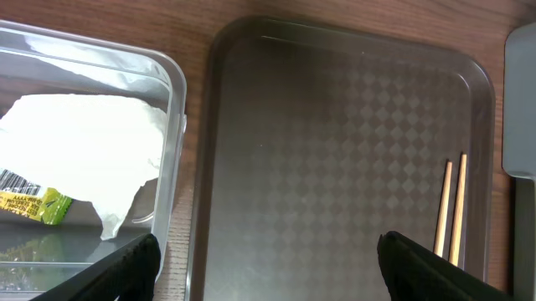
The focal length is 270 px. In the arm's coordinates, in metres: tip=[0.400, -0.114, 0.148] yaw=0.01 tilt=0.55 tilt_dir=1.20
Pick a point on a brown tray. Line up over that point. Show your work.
Brown tray: pixel (345, 109)
Spot straight below the gripper: (231, 196)
Gap right in the picture: about 0.109 m
Gap up in the picture: about 0.084 m
Picture right, in the arm's axes = (cos(yaw), sin(yaw)) = (cos(0.01), sin(0.01)) = (1.000, 0.010)
Picture up, in the arm's axes = (-sin(yaw), cos(yaw)) = (-0.010, 1.000)
Move = gap right * picture right + gap up * picture up = 0.109 * (1.000, 0.010) + 0.084 * (-0.010, 1.000) = (0.108, 0.085) m
Target = tip + move = (0.400, -0.114) + (0.108, 0.085) = (0.508, -0.029) m
Distance to move = sqrt(0.108^2 + 0.085^2) = 0.137 m
Lined up to begin with (within 0.02 m)? 0.137 >= 0.02, so no
